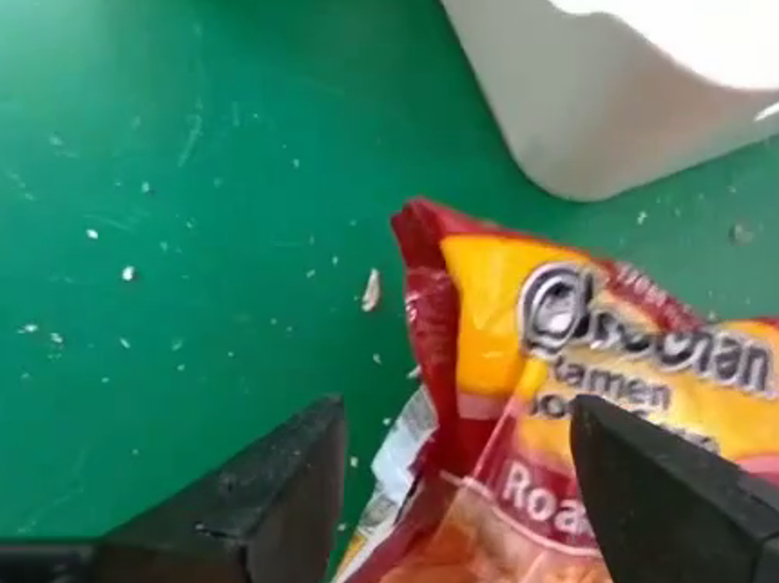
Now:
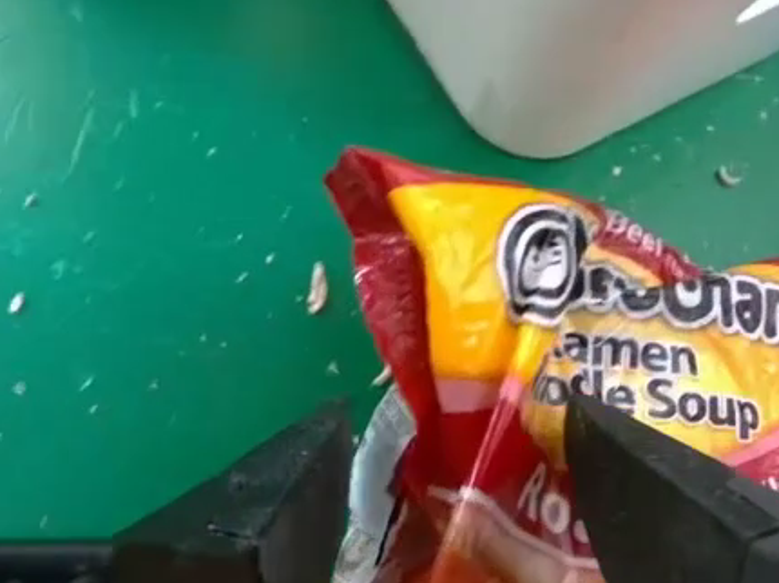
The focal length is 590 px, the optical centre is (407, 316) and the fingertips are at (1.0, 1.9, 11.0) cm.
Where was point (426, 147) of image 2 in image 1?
[478, 176]
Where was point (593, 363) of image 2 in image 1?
[587, 389]
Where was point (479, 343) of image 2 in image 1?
[494, 367]
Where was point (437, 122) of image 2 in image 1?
[491, 156]
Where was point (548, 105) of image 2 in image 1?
[587, 162]
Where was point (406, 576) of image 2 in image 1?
[416, 536]
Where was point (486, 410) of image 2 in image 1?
[492, 420]
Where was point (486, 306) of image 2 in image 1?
[504, 340]
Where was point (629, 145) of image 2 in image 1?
[656, 196]
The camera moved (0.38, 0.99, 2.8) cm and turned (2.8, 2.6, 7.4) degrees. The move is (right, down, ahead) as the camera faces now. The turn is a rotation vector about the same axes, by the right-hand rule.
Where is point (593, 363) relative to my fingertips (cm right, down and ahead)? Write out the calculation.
Same point in image 1: (587, 389)
Lens distortion: small
Corrected for the turn = (587, 389) rotated by (-2.8, -2.6, -7.4) degrees = (569, 395)
Parallax in y = 395 - 363 = 32 px
Pixels from centre = 395 - 316 = 79 px
Depth = (focal length * move down - pixels from centre * move ahead) / parallax = (590 * 0.99 - 79 * 2.8) / 32 = (584.1 - 221.2) / 32 = 362.9 / 32 = 11.3 cm
Right of the camera = (x - centre x) * depth / focal length = (593 - 407) * 11.3 / 590 = 3.6 cm
Down from the camera = (y - centre y) * depth / focal length = (363 - 316) * 11.3 / 590 = 0.9 cm
Offset = (right, down, depth) - fingertips = (3.6, 0.9, 11.3) - (1.0, 1.9, 11.0) = (2.6, -1.0, 0.3) cm
Between the fingers? maybe
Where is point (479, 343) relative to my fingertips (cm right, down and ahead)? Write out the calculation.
Same point in image 1: (494, 367)
Lens distortion: small
Corrected for the turn = (494, 367) rotated by (-2.8, -2.6, -7.4) degrees = (475, 386)
Parallax in y = 386 - 343 = 43 px
Pixels from centre = 386 - 316 = 70 px
Depth = (focal length * move down - pixels from centre * move ahead) / parallax = (590 * 0.99 - 70 * 2.8) / 43 = (584.1 - 196) / 43 = 388.1 / 43 = 9.0 cm
Right of the camera = (x - centre x) * depth / focal length = (479 - 407) * 9.0 / 590 = 1.1 cm
Down from the camera = (y - centre y) * depth / focal length = (343 - 316) * 9.0 / 590 = 0.4 cm
Offset = (right, down, depth) - fingertips = (1.1, 0.4, 9.0) - (1.0, 1.9, 11.0) = (0.1, -1.5, -2.0) cm
Between the fingers? no
